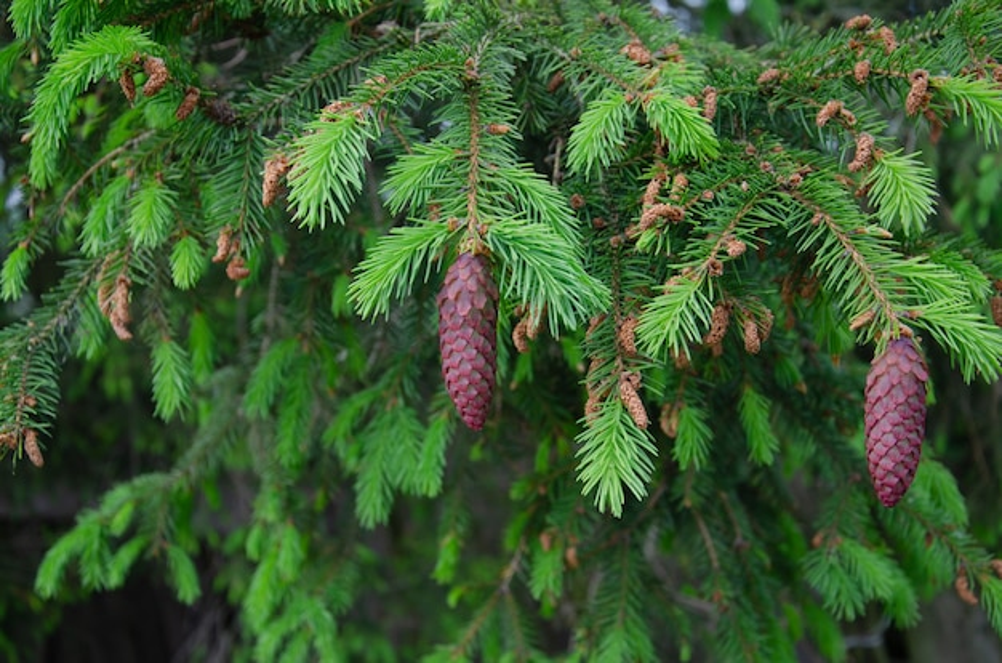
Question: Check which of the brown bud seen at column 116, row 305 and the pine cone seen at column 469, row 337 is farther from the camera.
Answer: The brown bud.

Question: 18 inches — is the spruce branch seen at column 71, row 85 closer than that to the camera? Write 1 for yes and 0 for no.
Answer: 0

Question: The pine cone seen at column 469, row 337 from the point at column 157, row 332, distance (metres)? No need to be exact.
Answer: 0.35 metres.

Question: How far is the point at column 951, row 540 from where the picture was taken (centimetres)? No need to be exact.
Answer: 92 centimetres.

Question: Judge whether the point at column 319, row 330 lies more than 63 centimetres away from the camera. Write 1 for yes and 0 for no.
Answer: 1

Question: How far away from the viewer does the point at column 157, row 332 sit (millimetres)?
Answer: 886 millimetres.

